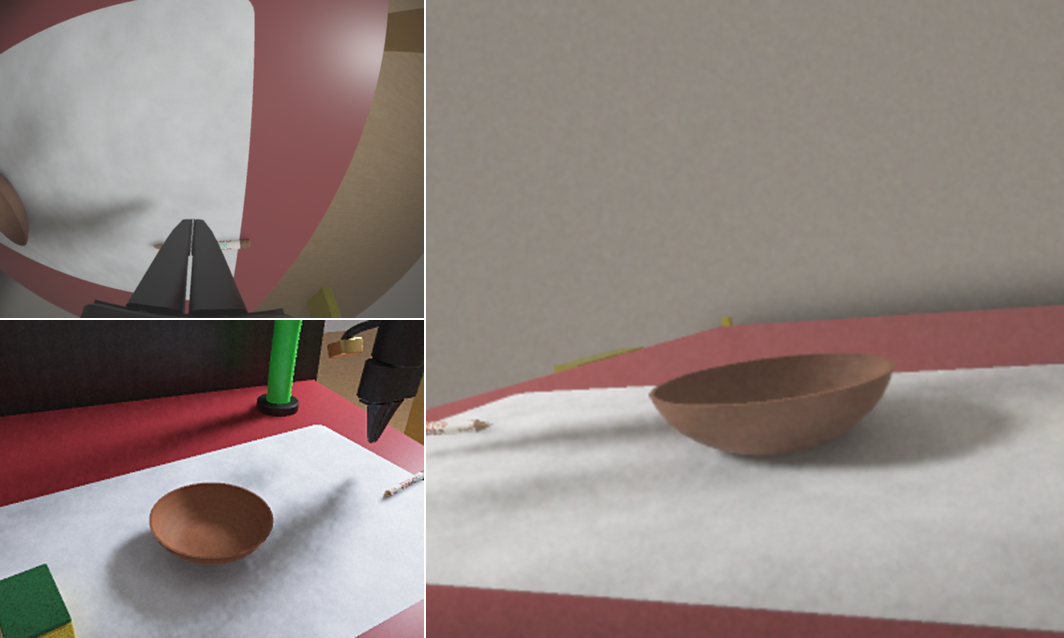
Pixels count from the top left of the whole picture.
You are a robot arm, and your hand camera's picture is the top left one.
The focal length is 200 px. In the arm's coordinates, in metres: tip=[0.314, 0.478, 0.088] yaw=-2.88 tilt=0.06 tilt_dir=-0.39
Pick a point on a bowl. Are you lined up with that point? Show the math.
Bowl: at (9, 217)
Where the gripper would land: (198, 188)
Gap right in the image ≈ -0.346 m
Gap up in the image ≈ -0.092 m
Image right, in the arm's axes = (cos(yaw), sin(yaw)) = (cos(-2.88), sin(-2.88)) = (-0.966, -0.259)
Image up, in the arm's axes = (-sin(yaw), cos(yaw)) = (0.259, -0.966)
Move = gap right · image right + gap up · image up = -0.346 · (-0.966, -0.259) + (-0.092) · (0.259, -0.966) = (0.310, 0.178) m
Goal = tip + move = (0.314, 0.478) + (0.310, 0.178) = (0.624, 0.656) m
Distance to move = √(0.310² + 0.178²) = 0.357 m
Lined up (within 0.02 m)? 0.357 ≥ 0.02, so no
